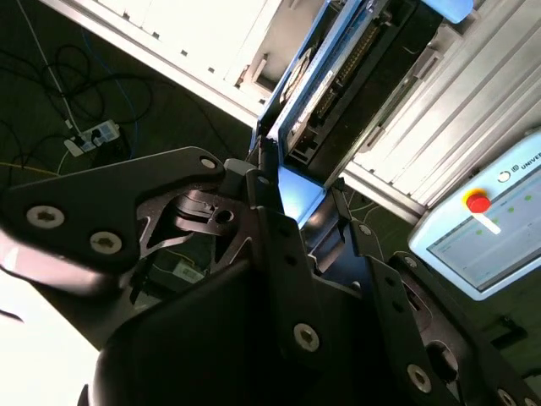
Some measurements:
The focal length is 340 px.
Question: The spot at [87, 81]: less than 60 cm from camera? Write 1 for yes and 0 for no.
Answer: 0

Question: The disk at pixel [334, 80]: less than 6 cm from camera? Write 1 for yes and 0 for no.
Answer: 0

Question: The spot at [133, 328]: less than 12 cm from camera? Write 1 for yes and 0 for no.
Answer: 1

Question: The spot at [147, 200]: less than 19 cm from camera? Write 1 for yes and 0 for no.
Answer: 1

